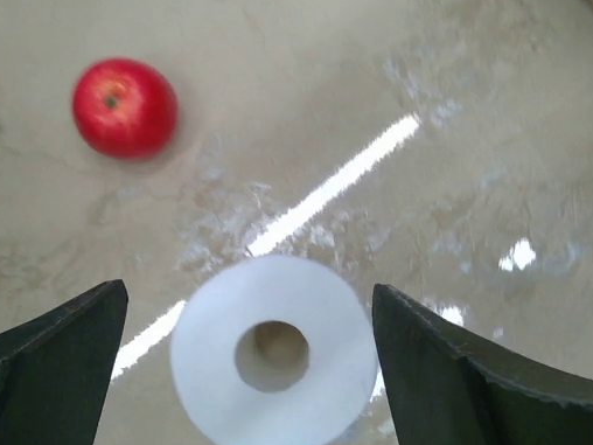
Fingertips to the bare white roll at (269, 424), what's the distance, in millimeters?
Approx. 118 millimeters
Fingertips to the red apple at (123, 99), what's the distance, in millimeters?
Approx. 221 millimeters
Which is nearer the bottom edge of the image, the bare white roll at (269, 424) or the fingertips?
The bare white roll at (269, 424)
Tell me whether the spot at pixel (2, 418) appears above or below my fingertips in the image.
Below
